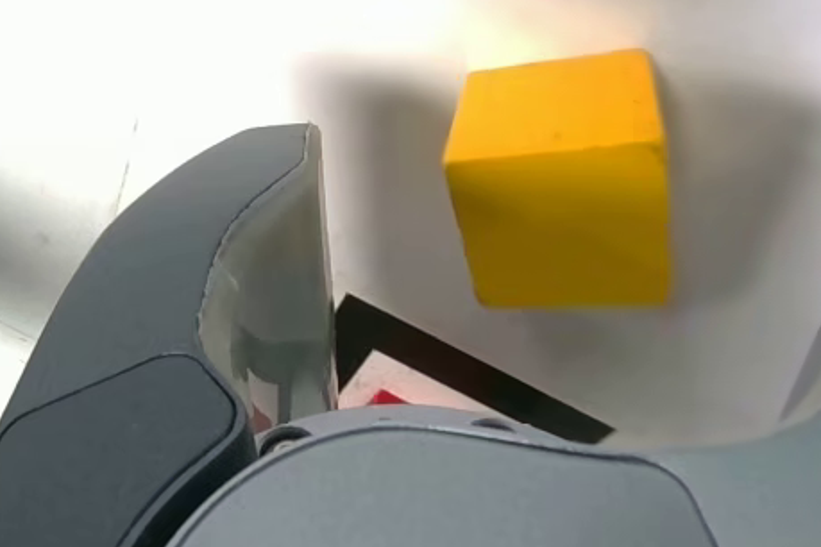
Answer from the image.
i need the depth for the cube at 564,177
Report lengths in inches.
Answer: 5 inches
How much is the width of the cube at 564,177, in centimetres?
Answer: 4 centimetres
